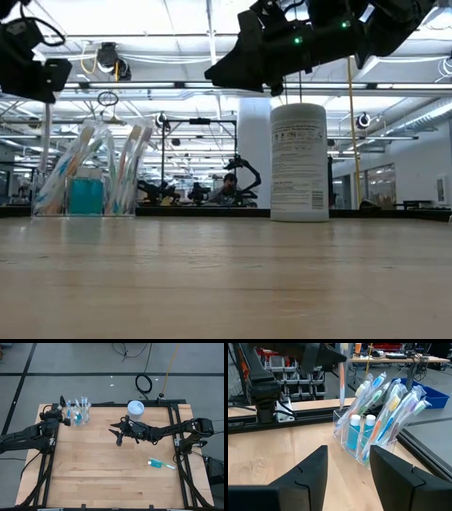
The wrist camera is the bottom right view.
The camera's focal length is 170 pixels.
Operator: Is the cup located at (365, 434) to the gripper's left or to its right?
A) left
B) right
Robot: B
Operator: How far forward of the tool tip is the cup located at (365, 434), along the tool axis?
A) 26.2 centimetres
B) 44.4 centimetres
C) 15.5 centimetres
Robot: A
